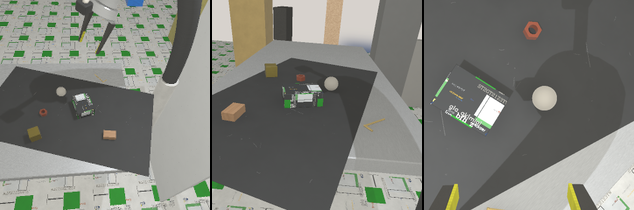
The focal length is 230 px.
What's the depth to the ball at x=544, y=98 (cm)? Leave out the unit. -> 35.9
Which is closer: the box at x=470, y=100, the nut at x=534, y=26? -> box
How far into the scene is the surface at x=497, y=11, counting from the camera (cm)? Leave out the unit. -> 38.8
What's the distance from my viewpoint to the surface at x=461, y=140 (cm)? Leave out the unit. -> 36.5
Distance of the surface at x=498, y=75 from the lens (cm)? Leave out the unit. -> 38.3
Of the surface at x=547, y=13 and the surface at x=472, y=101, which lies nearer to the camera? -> surface at x=472, y=101
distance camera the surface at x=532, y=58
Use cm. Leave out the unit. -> 39.8
